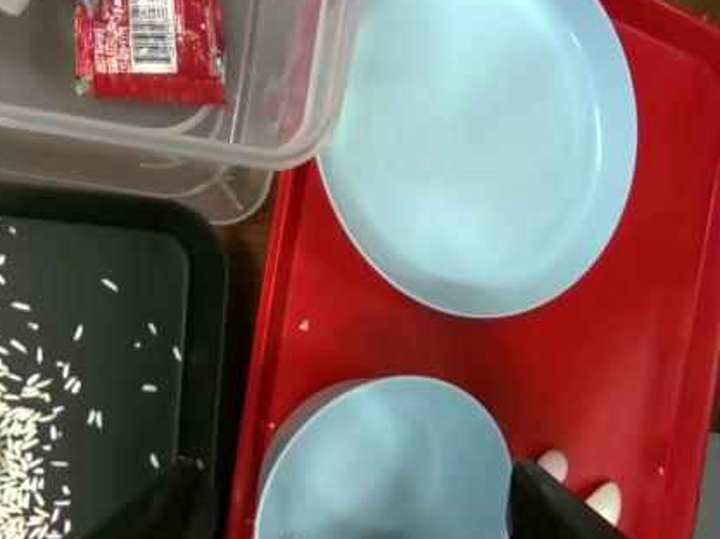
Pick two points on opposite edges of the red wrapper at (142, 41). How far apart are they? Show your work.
Physical size ≈ 5.4 cm
Opposite edges: (76, 41), (221, 41)
Size in the image = 221 - 76 = 145 px
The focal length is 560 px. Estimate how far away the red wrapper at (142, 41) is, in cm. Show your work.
Depth = focal length · physical size / size in the image = 560 · 5.4 / 145 = 20.9 cm
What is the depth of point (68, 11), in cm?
21.2
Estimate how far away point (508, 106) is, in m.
0.293
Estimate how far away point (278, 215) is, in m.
0.240
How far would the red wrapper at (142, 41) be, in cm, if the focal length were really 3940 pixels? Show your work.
Depth = focal length · physical size / size in the image = 3940 · 5.4 / 145 = 146.7 cm
